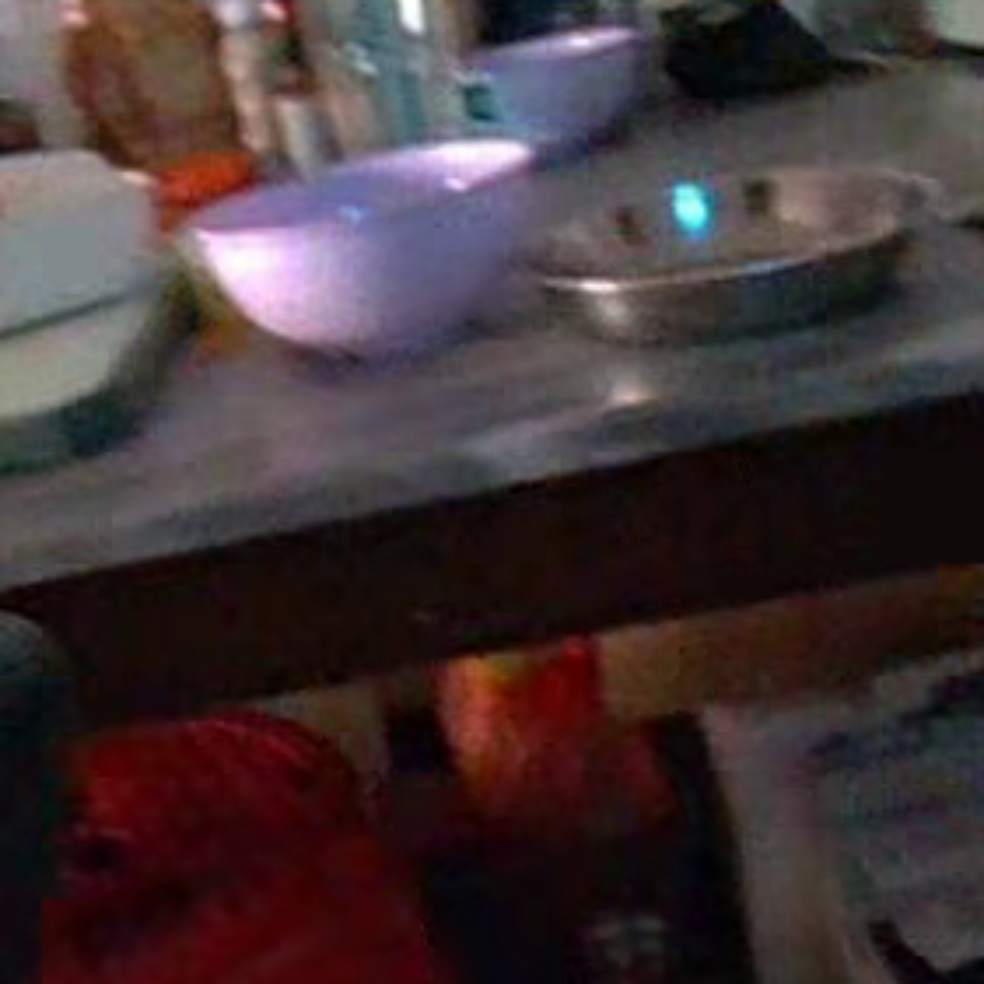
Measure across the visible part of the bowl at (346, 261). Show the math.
Physical size ≈ 12.3 cm
Endpoints: (223, 286), (528, 225)
Size in pixels = √((528 − 223)² + (286 − 225)²) = 311 px
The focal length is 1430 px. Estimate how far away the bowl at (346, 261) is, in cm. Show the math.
Distance = focal length × physical size ÷ size in pixels = 1430 × 12.3 ÷ 311 = 56.6 cm
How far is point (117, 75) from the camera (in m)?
0.962
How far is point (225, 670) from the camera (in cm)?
50.7
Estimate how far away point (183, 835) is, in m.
0.815
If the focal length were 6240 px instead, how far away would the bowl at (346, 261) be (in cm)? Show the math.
Distance = focal length × physical size ÷ size in pixels = 6240 × 12.3 ÷ 311 = 246.8 cm
